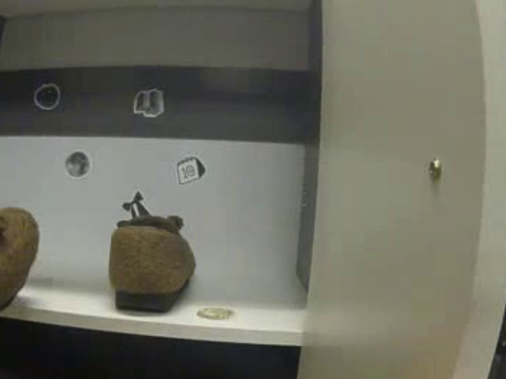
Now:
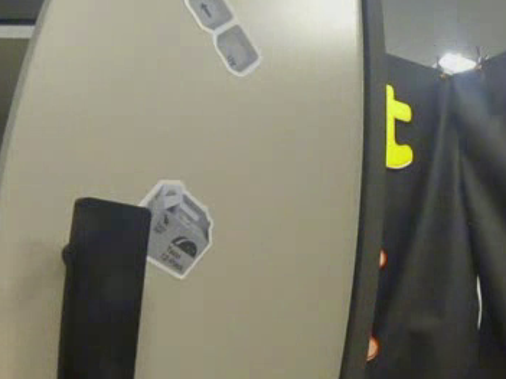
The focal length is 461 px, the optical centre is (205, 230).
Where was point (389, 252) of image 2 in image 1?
hidden
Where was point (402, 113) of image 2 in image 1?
hidden
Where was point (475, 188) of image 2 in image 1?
out of view
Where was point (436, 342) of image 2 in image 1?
hidden
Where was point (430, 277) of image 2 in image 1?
hidden
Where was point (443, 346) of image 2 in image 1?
hidden
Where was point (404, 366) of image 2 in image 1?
hidden
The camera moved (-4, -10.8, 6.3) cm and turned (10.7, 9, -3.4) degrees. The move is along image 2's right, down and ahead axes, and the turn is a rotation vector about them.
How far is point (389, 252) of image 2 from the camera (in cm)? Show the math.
Match in image 1: hidden, so can't triangulate
Estimated depth: about 106.4 cm
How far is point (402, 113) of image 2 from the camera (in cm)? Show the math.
Match in image 1: hidden, so can't triangulate
Estimated depth: about 112.8 cm
